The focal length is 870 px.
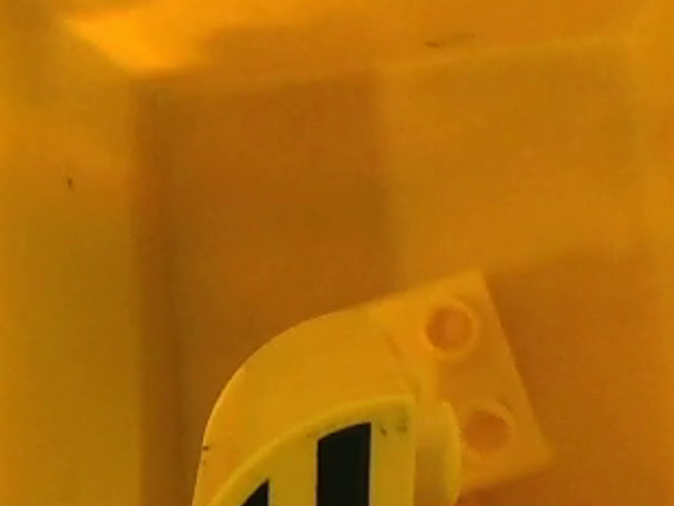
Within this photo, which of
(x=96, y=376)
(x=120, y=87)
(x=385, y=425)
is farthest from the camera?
(x=120, y=87)

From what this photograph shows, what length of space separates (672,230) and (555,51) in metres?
0.043

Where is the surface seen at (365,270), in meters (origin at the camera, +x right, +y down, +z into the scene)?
(0.006, 0.003, 0.177)

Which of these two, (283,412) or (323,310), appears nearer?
(283,412)

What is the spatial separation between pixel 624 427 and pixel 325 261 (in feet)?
0.216

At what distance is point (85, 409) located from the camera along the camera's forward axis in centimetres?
14.1

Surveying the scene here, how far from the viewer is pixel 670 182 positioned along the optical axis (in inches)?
6.32

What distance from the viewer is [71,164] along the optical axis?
0.144m

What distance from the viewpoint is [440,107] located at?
17.8 cm

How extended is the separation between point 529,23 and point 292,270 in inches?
2.64

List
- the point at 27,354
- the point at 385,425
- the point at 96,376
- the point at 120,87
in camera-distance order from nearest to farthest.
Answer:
the point at 385,425, the point at 27,354, the point at 96,376, the point at 120,87

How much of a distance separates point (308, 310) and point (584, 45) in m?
0.077

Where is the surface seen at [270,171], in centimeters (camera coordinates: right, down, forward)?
(-1.4, -1.7, 18.2)

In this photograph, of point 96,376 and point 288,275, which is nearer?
point 96,376

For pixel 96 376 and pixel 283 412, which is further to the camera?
pixel 96 376

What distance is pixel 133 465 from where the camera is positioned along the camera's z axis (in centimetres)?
15.6

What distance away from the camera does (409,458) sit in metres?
0.077

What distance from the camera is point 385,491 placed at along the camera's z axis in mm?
77

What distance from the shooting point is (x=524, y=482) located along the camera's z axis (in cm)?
16.9

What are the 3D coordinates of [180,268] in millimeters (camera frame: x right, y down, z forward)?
(-33, 3, 182)

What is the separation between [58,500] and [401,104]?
100mm

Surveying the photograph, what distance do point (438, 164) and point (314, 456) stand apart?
0.362 ft

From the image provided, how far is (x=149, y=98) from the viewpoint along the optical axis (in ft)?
0.595
